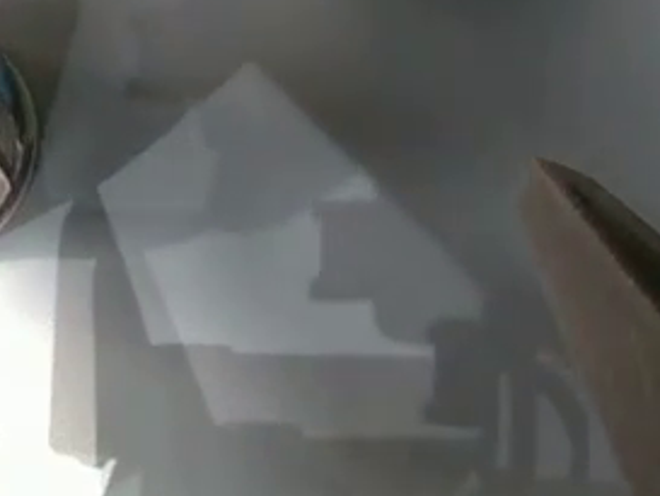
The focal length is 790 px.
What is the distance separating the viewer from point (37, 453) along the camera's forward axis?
7.32 inches

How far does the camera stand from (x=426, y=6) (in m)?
0.231

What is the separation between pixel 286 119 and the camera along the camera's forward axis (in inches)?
8.55

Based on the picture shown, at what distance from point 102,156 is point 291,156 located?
5.1cm

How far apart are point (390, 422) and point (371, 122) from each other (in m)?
0.079

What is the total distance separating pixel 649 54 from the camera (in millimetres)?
239

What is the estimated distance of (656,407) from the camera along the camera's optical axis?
10.0cm

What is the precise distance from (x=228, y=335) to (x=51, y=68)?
8.9 cm

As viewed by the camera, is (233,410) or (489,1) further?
(489,1)

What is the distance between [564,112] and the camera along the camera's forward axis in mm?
231

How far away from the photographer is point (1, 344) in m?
0.190

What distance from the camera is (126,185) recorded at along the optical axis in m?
0.206

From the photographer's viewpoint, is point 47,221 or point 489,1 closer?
point 47,221

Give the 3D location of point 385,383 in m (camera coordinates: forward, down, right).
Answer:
(0.205, 0.033, 0.012)

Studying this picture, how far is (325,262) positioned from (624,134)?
0.294 feet

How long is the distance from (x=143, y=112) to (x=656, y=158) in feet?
0.454

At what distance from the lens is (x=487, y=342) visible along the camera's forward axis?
0.212 meters

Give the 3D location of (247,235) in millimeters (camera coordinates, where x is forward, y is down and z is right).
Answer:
(208, -3, -22)

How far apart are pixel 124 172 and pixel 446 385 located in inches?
3.88

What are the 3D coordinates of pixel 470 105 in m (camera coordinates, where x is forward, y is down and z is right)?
(0.227, -0.039, 0.037)
